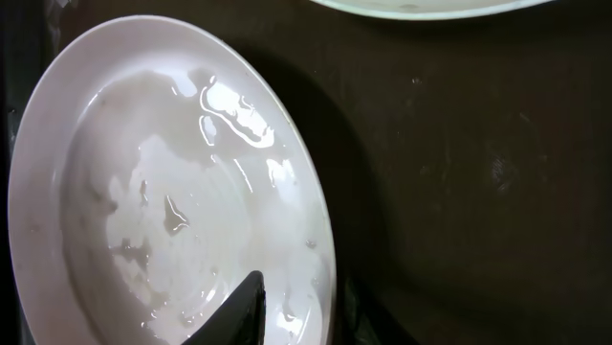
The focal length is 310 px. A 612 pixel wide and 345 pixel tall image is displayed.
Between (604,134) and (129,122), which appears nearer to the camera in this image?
(604,134)

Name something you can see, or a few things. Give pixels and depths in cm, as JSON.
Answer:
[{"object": "wet plate", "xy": [163, 193], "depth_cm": 13.8}]

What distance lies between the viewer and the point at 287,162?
0.364 feet

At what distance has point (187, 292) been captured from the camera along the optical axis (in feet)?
0.447

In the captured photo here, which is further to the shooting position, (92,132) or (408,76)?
(92,132)

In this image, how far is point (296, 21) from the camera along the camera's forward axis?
0.372 feet

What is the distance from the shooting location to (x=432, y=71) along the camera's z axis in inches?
3.74

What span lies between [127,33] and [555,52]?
14.6 cm

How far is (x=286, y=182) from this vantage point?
0.366 ft

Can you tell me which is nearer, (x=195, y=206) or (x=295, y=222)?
(x=295, y=222)

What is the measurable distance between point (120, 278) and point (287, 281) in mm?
97

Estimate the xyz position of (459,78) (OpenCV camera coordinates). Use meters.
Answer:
(0.047, -0.028, 0.092)

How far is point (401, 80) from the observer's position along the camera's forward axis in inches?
3.89

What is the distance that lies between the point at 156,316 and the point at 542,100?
17.2cm

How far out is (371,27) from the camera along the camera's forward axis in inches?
4.02

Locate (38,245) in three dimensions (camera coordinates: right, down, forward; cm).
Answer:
(-14.6, 4.1, 17.0)

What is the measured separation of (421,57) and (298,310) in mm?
94

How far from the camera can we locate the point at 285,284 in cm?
11.2
